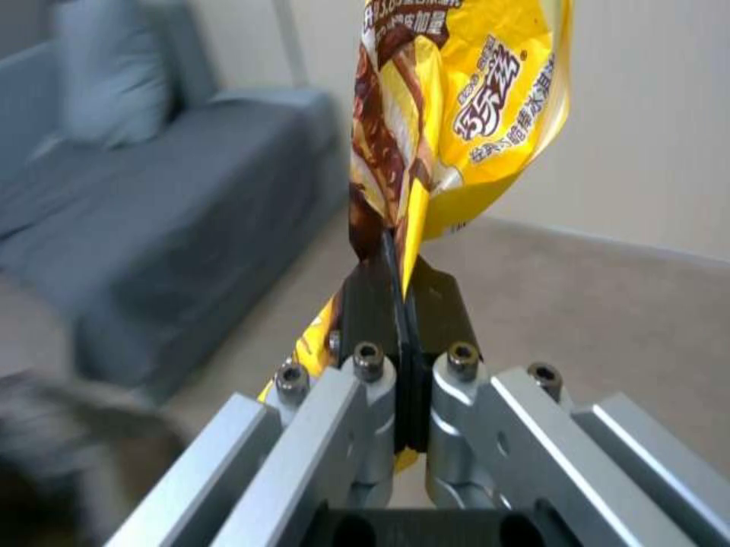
Prompt: Measure the straight-line distance from the foil at (457, 115) to the point at (547, 200). Answer in centimeters. No need to be exact. Number only.
Response: 87

Prompt: Is the point at (60, 39) at less than 300cm from the camera? True or false?
Response: true

Prompt: Guess how far the foil at (457, 115) is from the lens. Answer in centimeters. No need to be exact. Number only.
Response: 13

Prompt: What depth would a depth sensor at the camera report for the point at (98, 144) (centimeters)? No need to be exact. Number only.
Response: 131

Prompt: The point at (341, 79) and the point at (158, 271): which is further from the camera?
Response: point at (341, 79)

